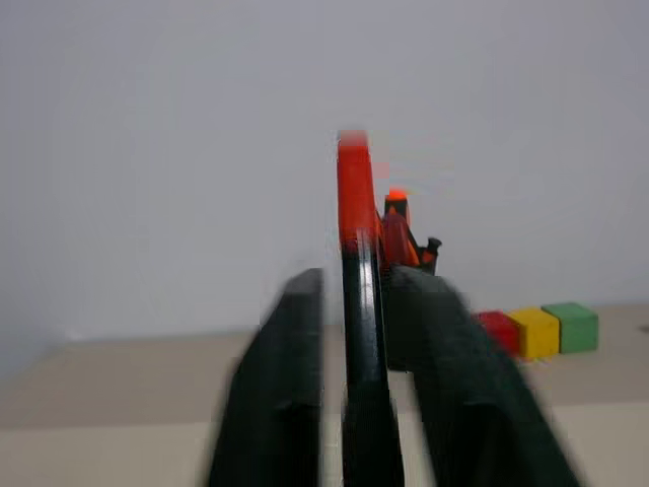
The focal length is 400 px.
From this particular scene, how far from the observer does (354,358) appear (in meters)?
0.088

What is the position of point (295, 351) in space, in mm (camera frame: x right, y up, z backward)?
(-5, -18, -68)

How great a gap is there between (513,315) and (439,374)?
42.3 cm

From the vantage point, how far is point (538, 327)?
412mm

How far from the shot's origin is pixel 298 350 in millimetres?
68

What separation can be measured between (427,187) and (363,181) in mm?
406

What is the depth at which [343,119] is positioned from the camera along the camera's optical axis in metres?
0.496

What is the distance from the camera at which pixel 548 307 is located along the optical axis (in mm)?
443

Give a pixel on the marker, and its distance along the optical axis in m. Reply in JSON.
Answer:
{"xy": [356, 254], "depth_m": 0.103}

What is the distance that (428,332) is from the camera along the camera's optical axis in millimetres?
68

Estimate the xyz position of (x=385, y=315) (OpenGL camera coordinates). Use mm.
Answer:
(14, -16, -94)

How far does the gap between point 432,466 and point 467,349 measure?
0.81 inches

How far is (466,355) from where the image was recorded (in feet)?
0.208

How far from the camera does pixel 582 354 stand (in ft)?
1.347
